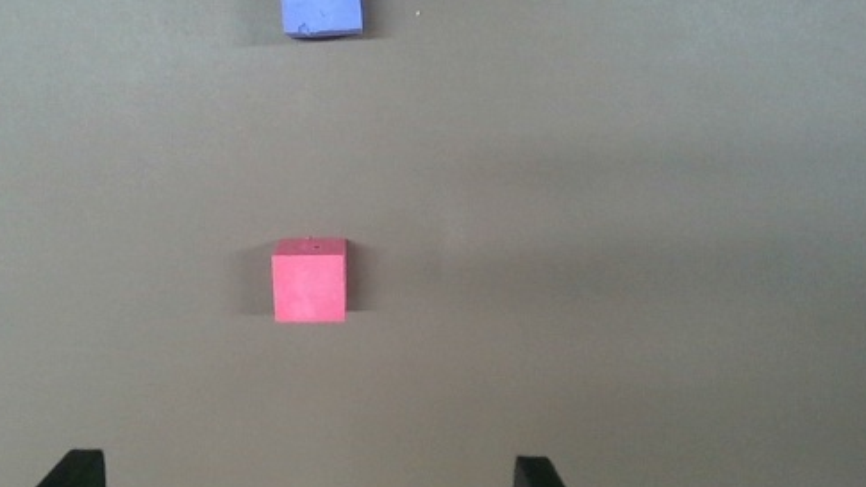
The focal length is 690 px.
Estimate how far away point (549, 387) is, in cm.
66.3
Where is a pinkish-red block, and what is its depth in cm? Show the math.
Position in the image: (309, 266)
Opposite edges: (308, 238), (308, 321)
Span in the image = 321 - 238 = 83 px
Physical span ≈ 7.4 cm
Depth = focal length * physical span / span in the image = 690 * 7.4 / 83 = 61.5 cm
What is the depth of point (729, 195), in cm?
62.2
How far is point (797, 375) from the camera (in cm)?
65.8
